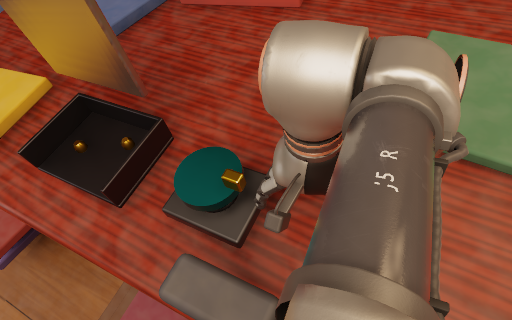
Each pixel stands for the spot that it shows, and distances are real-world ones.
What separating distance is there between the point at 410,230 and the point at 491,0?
32.21 inches

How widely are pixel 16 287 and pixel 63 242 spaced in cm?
108.0

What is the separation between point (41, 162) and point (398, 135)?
66.3 cm

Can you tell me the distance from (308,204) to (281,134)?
0.147 m

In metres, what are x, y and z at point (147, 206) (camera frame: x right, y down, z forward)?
(-0.180, 0.077, 0.542)

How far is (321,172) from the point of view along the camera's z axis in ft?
1.067

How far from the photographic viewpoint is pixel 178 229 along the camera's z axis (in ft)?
1.667

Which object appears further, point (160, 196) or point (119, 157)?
point (119, 157)

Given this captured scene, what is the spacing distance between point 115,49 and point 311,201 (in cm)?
35.4

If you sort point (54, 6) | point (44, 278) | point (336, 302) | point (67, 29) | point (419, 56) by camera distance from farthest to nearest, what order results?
point (44, 278), point (67, 29), point (54, 6), point (419, 56), point (336, 302)

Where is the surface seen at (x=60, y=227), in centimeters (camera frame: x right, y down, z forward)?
(-32.6, 11.3, 54.6)

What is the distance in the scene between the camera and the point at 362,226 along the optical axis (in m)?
0.126

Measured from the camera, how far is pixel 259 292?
1.015 ft

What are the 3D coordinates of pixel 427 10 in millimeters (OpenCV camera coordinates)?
(377, -328, 720)

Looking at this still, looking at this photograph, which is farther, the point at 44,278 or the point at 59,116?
the point at 44,278

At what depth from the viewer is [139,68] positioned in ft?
2.524

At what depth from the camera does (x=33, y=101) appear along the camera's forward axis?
2.446 feet

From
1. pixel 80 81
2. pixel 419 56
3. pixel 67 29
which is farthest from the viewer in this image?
pixel 80 81

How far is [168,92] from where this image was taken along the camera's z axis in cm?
70.2

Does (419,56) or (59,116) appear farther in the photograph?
(59,116)

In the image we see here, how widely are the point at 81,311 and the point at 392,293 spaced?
140.5cm

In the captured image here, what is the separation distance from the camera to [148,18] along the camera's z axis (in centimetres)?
89.7

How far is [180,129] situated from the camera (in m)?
0.632
